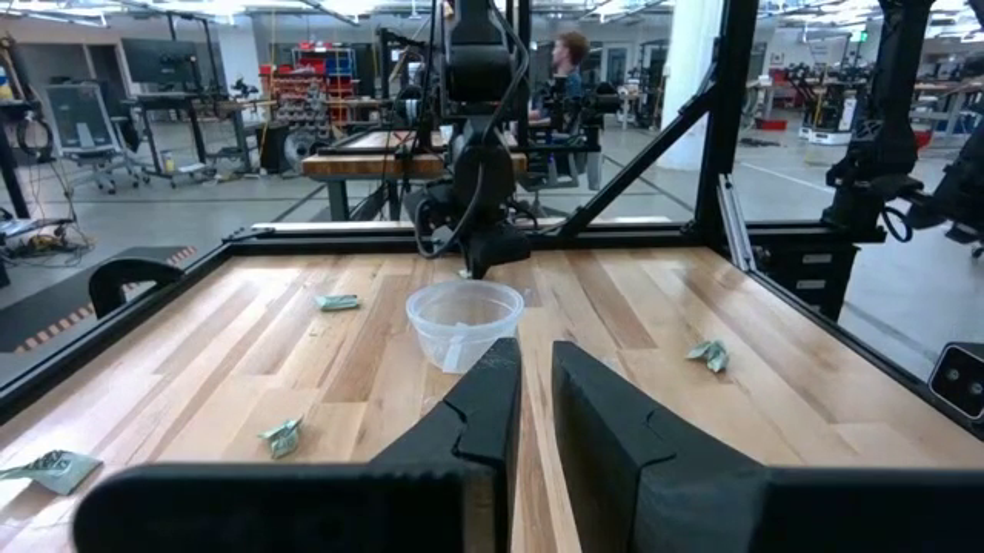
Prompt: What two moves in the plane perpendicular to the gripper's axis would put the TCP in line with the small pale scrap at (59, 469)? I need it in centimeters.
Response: Go 29.9 cm to the left and 17.2 cm down.

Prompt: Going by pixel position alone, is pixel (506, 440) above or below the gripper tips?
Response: Pixel (506, 440) appears below the gripper tips in the image.

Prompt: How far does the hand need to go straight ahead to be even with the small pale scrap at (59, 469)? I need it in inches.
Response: 6.5 in along the approach axis.

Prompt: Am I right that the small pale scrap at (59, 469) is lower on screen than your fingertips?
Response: Yes.

